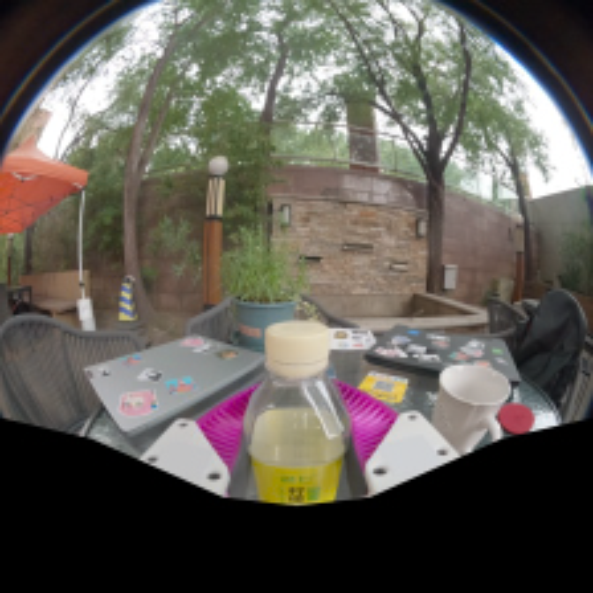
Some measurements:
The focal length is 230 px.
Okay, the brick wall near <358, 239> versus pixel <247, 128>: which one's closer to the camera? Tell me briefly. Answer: Pixel <247, 128> is closer to the camera.
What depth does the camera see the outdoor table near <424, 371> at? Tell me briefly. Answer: 39 cm from the camera.
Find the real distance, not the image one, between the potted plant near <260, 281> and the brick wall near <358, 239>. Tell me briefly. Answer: roughly 299 cm
